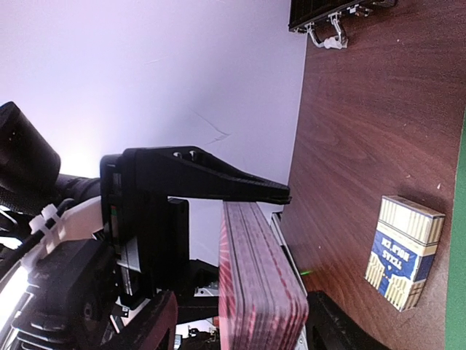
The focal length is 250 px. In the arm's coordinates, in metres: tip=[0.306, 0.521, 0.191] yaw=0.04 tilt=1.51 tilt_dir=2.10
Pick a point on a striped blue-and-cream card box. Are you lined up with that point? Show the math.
Striped blue-and-cream card box: pixel (408, 230)
Where the gripper would land if lowered straight down: (240, 305)
Offset right in the picture ≈ -0.040 m (measured in the arm's xy plane; from this camera angle, the point appears right of the landing spot)
Offset up in the picture ≈ 0.051 m
Picture right, in the arm's axes = (cos(yaw), sin(yaw)) = (cos(0.04), sin(0.04)) = (0.999, 0.040)
Picture up, in the arm's axes = (-sin(yaw), cos(yaw)) = (-0.040, 0.999)
Move = offset right × picture right + offset up × picture up = -0.040 × (0.999, 0.040) + 0.051 × (-0.040, 0.999) = (-0.042, 0.049) m
Goal = tip + move = (0.306, 0.521) + (-0.042, 0.049) = (0.264, 0.570) m
Distance to move = √((-0.042)² + 0.049²) = 0.065 m
Lined up (within 0.02 m)? 0.065 ≥ 0.02, so no
